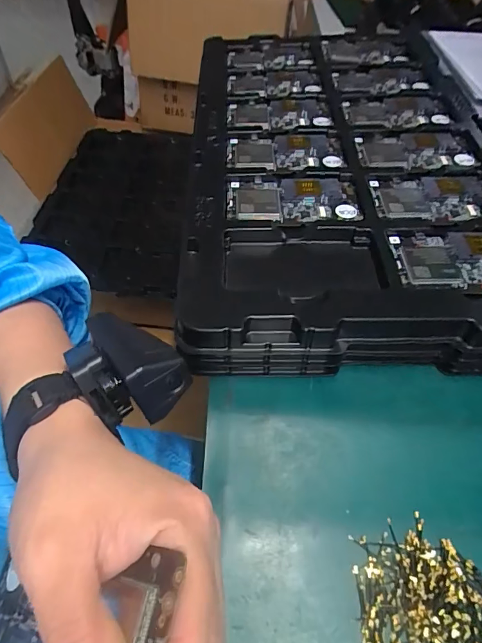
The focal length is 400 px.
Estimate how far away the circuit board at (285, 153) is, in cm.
44.8
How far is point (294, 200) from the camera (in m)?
0.394
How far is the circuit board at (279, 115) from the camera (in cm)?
50.0
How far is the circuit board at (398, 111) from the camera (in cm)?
50.0
